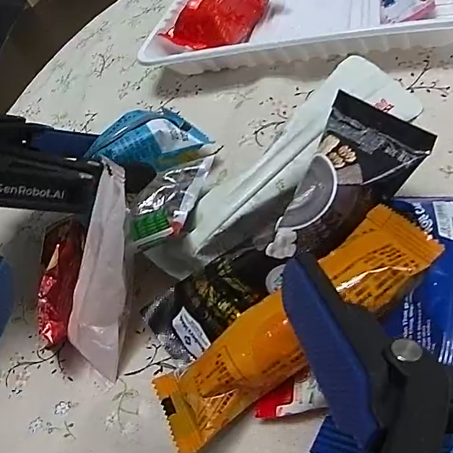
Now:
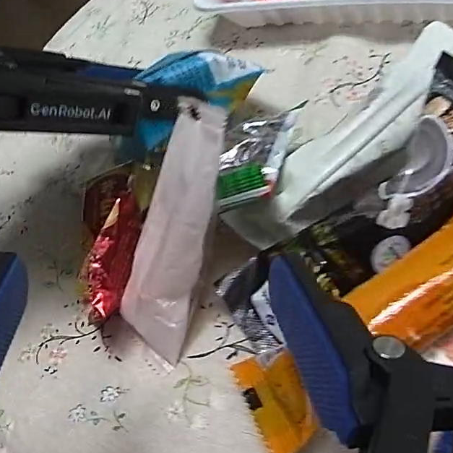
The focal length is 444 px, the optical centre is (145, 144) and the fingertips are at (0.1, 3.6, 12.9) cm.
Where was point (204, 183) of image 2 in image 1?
[113, 229]
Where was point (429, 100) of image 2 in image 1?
[324, 138]
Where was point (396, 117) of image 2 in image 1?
[295, 156]
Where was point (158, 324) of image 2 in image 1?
[96, 347]
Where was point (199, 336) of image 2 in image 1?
[134, 356]
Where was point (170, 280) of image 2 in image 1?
[97, 310]
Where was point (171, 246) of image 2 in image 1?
[95, 282]
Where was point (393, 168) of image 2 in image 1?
[291, 203]
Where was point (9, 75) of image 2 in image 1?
out of view
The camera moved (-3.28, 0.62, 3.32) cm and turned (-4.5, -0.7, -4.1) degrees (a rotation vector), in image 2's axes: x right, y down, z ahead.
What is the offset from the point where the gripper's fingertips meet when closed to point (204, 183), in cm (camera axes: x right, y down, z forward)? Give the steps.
Match in image 1: (113, 229)
Lens distortion: small
With the camera's turn undone = (113, 229) rotated by (4.5, 0.7, 4.1) degrees = (114, 191)
Shift in x = 114 - 204 = -90 px
Pixels from centre = 114 - 145 = -31 px
Depth = (focal length * move right - pixels from centre * move ahead) / shift = (444 * (-3.28) - (-31) * 3.32) / (-90) = (-1456.32 - (-102.92)) / (-90) = -1353.4 / (-90) = 15.0 cm
Right of the camera = (x - centre x) * depth / focal length = (204 - 145) * 15.0 / 444 = 2.0 cm
Down from the camera = (y - centre y) * depth / focal length = (183 - 144) * 15.0 / 444 = 1.3 cm
From the fingertips = (right, down, depth) - fingertips = (2.0, 1.3, 15.0) - (0.1, 3.6, 12.9) = (1.9, -2.3, 2.1) cm
Would closing now pinch that exact spot? no
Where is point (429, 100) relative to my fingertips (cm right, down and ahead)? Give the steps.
Match in image 1: (324, 138)
Lens distortion: too large to triangulate
Estimated depth ~ 15.0 cm
Right of the camera ~ 11.3 cm
Down from the camera ~ -1.8 cm
From the fingertips = (right, down, depth) - fingertips = (11.3, -1.8, 15.0) - (0.1, 3.6, 12.9) = (11.2, -5.4, 2.1) cm
Would closing now pinch that exact spot? no
